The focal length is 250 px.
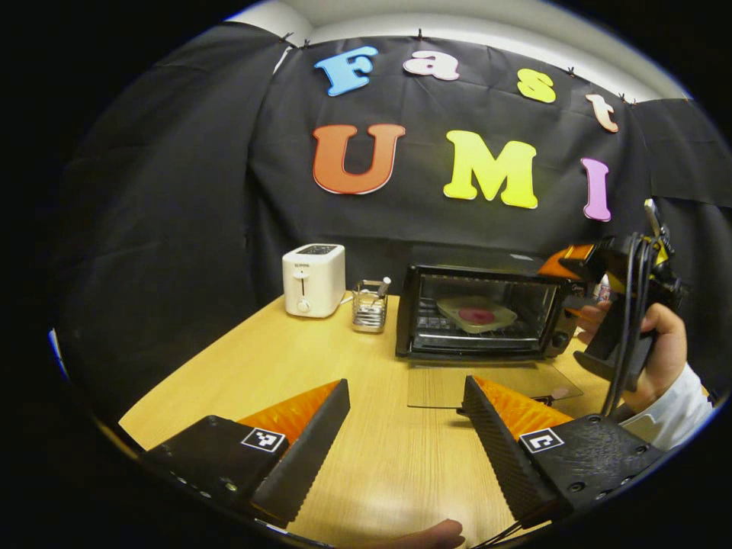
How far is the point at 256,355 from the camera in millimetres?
395

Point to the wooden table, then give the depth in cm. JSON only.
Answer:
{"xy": [245, 374], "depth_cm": 34.1}

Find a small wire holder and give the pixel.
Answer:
[370, 305]

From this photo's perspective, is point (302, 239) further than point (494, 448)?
Yes

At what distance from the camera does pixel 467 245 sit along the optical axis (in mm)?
709

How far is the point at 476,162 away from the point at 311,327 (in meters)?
0.722

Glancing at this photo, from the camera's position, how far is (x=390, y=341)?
463 millimetres

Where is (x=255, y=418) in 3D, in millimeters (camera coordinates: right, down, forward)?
(-57, 75, 89)

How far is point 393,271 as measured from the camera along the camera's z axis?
0.760 meters

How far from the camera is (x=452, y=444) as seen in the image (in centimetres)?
21.1

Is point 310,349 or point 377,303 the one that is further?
point 377,303

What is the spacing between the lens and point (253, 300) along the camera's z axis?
84.0cm

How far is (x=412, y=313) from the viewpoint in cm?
36.5

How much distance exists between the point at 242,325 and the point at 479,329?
1.625 ft

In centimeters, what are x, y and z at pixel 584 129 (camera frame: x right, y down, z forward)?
(78.0, -65.9, 46.9)

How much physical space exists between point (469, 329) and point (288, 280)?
39.0 centimetres

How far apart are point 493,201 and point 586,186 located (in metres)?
0.395

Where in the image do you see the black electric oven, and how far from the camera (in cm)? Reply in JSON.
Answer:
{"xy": [482, 309], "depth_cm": 45.3}

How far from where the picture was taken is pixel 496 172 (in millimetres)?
641

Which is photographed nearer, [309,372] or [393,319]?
[309,372]

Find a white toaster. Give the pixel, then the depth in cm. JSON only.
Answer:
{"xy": [313, 278], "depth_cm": 51.9}
